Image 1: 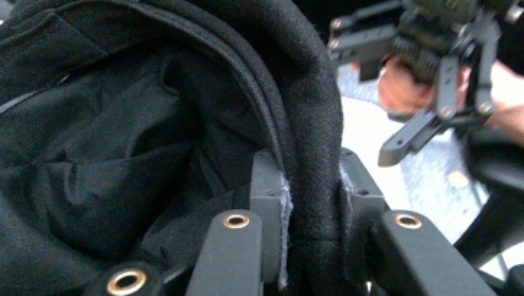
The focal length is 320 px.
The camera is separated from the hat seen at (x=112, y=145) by 145 mm.
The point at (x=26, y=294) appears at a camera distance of 117 mm.
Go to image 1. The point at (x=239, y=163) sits 141 mm from the camera.
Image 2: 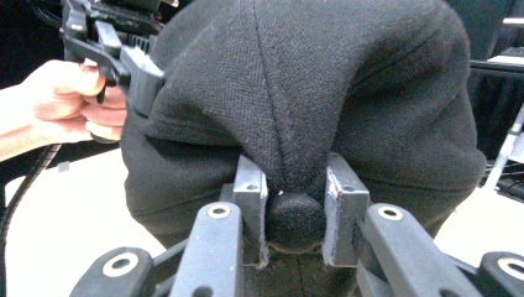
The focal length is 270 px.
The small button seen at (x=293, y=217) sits 81 mm from the camera.
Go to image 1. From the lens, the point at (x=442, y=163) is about 1387 mm away.
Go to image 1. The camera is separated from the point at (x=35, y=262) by 122 mm.
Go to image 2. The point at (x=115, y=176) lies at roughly 497 mm from the camera.
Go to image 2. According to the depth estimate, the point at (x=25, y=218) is 400 mm from the camera.
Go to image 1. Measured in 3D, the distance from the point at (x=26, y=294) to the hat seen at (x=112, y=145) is 64 mm.
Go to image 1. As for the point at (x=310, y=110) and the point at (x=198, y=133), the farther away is the point at (x=198, y=133).
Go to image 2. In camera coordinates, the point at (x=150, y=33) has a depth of 220 mm.
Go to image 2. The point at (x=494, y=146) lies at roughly 1685 mm from the camera.
